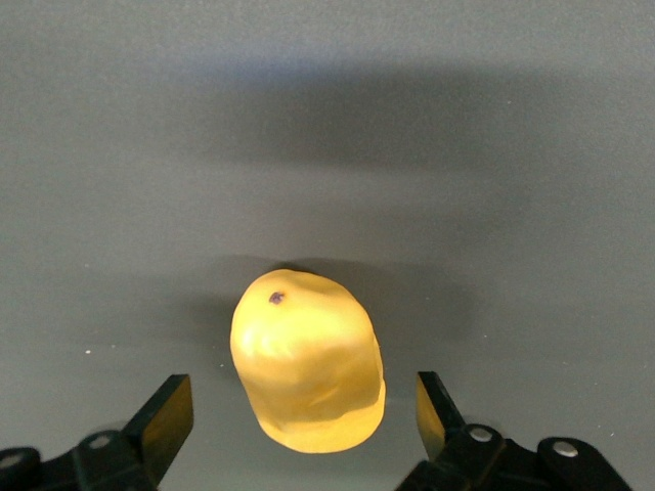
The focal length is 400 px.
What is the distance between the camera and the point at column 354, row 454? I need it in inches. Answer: 9.4
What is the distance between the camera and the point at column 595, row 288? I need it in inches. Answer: 6.9
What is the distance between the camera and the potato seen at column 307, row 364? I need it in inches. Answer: 5.5
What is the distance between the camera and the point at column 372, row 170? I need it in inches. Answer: 5.8
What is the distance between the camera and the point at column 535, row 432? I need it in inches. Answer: 9.0
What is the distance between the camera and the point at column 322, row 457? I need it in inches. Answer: 9.4
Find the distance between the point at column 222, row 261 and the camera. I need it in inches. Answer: 6.5
